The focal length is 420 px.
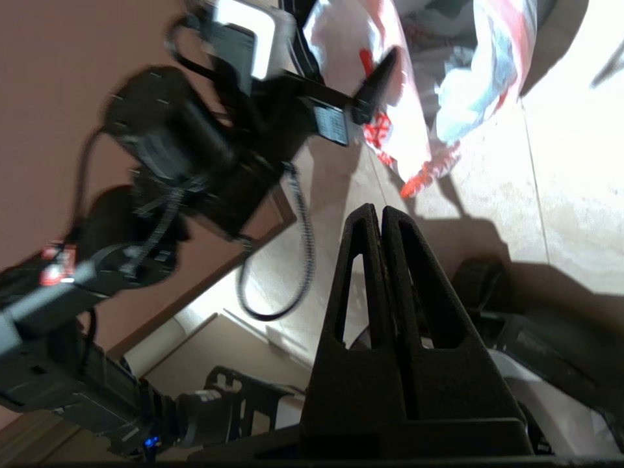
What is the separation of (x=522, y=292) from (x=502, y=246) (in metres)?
0.10

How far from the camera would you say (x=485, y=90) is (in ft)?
1.16

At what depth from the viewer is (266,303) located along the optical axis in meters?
1.47

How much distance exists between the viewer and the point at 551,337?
22.92 inches

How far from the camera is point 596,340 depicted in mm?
641

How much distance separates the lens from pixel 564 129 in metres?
0.57

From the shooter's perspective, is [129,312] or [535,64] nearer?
[535,64]

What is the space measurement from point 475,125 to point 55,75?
705mm

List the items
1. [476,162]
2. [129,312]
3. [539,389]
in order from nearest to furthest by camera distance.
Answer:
[539,389] → [476,162] → [129,312]

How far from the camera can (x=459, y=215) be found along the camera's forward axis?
76.8 centimetres

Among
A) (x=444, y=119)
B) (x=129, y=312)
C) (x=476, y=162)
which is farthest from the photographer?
(x=129, y=312)

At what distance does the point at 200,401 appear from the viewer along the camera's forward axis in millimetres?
713

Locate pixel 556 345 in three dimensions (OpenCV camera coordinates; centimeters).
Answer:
(35.0, 16.0, 57.0)

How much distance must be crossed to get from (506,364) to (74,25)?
2.896 ft

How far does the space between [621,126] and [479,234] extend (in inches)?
11.63

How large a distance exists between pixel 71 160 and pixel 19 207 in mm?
113

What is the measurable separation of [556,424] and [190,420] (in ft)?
1.80

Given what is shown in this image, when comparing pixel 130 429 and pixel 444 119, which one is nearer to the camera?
pixel 444 119

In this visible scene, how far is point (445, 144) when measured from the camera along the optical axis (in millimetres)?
397

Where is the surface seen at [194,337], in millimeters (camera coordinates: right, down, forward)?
(-448, 398, 1653)

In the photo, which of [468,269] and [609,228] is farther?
[468,269]

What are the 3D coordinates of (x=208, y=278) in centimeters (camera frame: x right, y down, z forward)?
(-22.4, 9.7, 94.1)

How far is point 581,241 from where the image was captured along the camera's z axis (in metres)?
0.64
